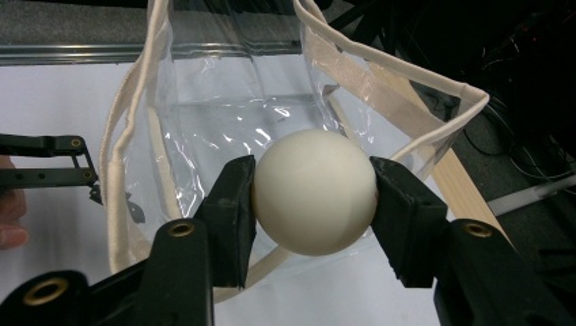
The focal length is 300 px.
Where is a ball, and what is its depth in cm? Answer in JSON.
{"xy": [314, 192], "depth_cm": 8.1}
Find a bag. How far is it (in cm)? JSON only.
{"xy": [223, 90], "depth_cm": 37.7}
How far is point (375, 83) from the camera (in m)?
0.267
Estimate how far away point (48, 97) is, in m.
0.313
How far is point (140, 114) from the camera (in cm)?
33.4
